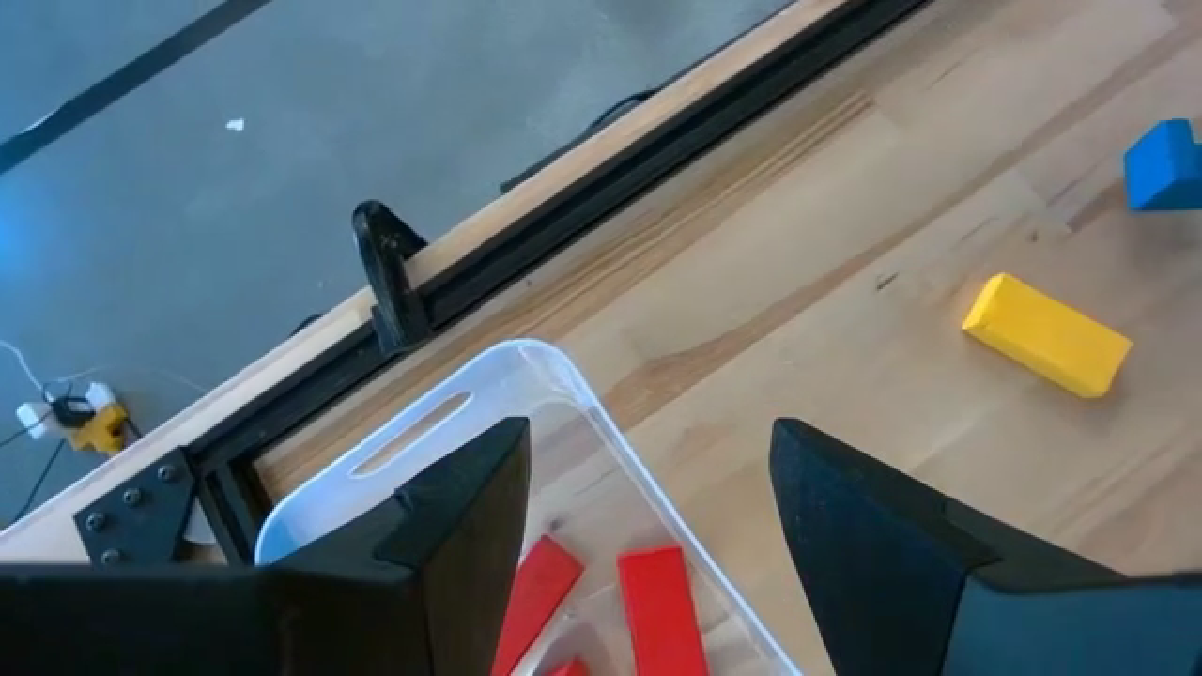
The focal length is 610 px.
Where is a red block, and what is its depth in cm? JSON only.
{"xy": [652, 573], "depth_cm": 26.4}
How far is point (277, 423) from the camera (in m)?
0.301
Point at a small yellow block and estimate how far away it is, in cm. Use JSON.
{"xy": [1075, 350], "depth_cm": 26.8}
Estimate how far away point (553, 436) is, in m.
0.298
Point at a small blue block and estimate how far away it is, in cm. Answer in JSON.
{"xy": [1161, 160], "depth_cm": 26.6}
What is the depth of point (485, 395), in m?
0.255
